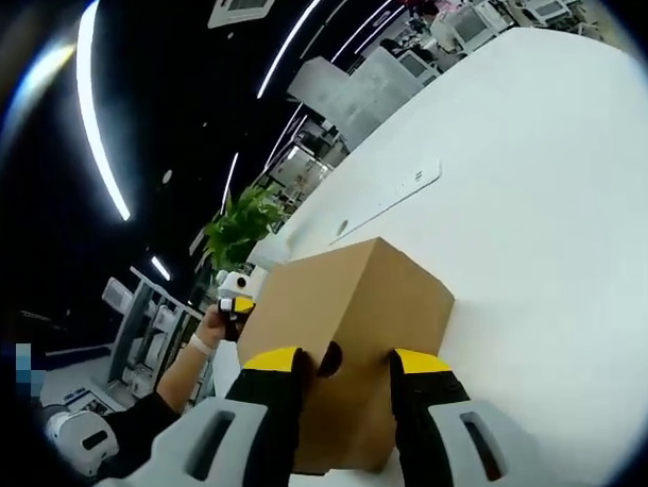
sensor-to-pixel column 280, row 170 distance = 478 centimetres
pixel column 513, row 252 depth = 12 centimetres
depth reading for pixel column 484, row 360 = 10 centimetres
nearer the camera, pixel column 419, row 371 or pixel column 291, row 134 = pixel column 419, row 371
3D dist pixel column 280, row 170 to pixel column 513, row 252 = 506 centimetres
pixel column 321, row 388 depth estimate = 9 centimetres
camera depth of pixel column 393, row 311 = 12 centimetres
